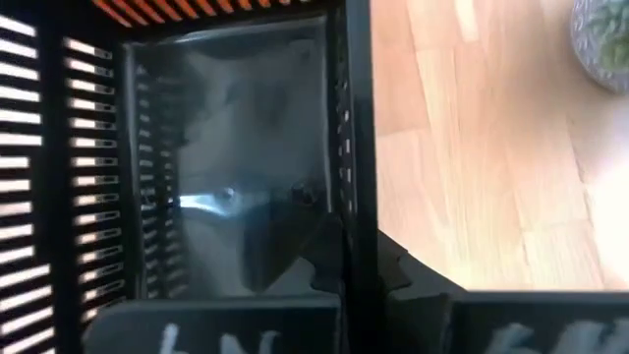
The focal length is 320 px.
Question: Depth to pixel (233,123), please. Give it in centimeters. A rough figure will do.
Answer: around 19 cm

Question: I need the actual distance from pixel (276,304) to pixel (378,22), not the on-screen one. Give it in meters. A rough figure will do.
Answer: around 0.23 m

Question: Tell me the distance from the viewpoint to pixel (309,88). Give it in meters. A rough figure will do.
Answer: around 0.18 m

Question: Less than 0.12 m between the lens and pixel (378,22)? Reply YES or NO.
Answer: NO

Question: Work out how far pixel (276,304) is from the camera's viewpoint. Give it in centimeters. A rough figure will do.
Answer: around 3 cm

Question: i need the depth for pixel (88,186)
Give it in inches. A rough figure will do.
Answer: around 7 in

